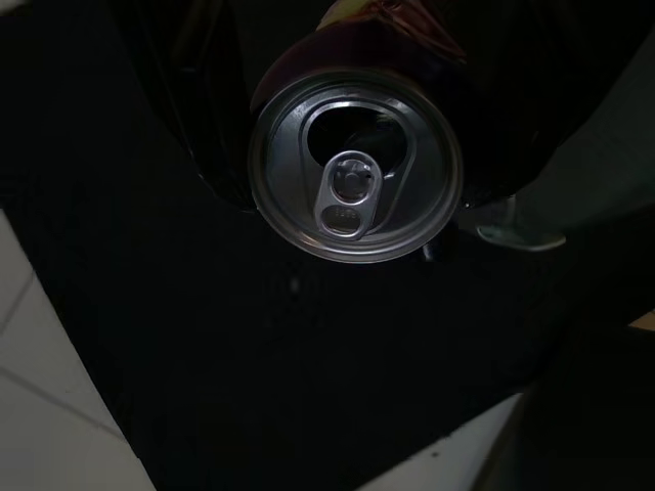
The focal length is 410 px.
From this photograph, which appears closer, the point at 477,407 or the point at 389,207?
the point at 389,207

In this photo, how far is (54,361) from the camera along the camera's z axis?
602 millimetres

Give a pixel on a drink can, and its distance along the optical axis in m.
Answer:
(353,169), 0.078 m

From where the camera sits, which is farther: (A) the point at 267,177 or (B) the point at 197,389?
(B) the point at 197,389

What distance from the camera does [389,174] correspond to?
0.271 ft

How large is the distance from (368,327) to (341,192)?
0.55 metres

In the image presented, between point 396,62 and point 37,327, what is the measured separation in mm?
710

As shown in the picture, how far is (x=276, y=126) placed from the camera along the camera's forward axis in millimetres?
81

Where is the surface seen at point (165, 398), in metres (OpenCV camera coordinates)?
(-0.242, 0.216, 0.600)

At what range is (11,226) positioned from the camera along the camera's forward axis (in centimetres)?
60.5

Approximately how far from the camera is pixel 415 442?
2.005ft

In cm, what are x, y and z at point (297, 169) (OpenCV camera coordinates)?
(-0.7, -1.8, 8.5)

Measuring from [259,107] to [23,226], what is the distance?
2.263 feet

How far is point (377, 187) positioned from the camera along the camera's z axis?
0.08 meters

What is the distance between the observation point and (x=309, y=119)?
79 mm

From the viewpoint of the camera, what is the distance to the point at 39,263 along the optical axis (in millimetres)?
603

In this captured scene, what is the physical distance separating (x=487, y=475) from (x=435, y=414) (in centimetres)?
12.6
